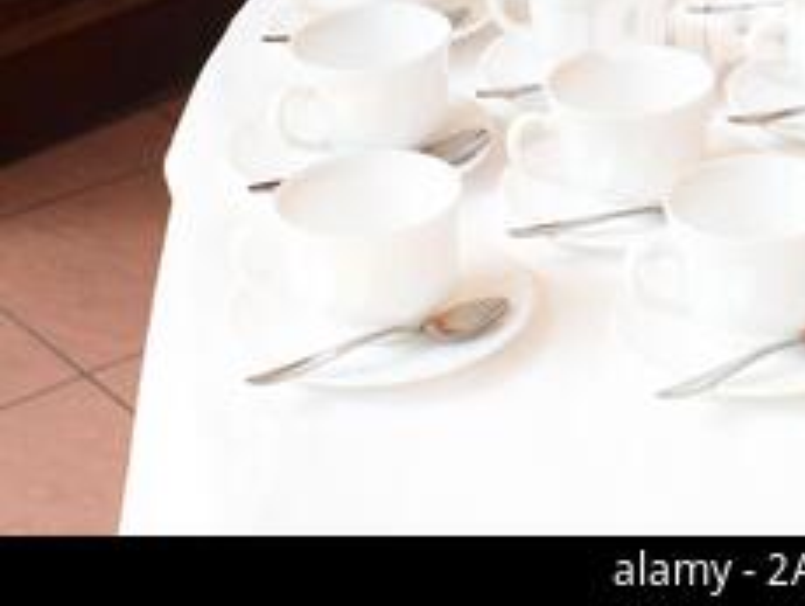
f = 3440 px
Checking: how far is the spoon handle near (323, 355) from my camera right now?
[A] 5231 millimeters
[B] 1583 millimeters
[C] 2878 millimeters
B
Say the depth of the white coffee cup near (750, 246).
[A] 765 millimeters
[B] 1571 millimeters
B
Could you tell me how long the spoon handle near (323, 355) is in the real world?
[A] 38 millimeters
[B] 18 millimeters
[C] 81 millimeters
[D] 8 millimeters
C
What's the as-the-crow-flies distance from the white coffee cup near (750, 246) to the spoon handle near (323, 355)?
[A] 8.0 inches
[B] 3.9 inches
A
